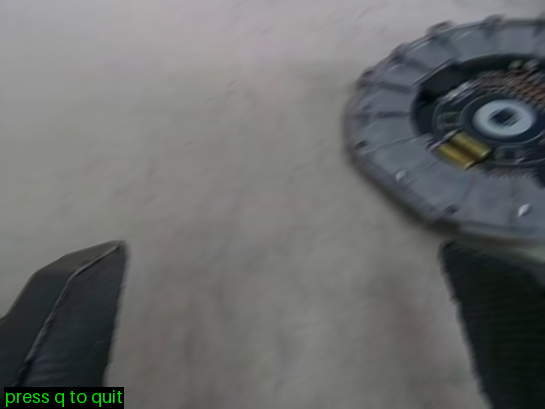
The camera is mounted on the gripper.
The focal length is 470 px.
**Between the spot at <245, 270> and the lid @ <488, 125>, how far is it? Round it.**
0.08 metres.

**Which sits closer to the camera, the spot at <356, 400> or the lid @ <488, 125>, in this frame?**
The spot at <356, 400>.

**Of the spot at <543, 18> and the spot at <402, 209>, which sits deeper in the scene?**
The spot at <543, 18>.

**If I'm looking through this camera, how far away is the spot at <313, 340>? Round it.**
0.10 metres.

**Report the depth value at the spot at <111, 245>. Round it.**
0.09 metres.

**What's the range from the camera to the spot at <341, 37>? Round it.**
0.16 metres.

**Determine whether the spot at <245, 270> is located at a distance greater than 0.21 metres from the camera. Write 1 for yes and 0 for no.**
0

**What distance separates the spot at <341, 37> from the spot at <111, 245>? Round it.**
0.11 metres.

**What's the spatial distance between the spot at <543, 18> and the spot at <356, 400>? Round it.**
0.13 metres.

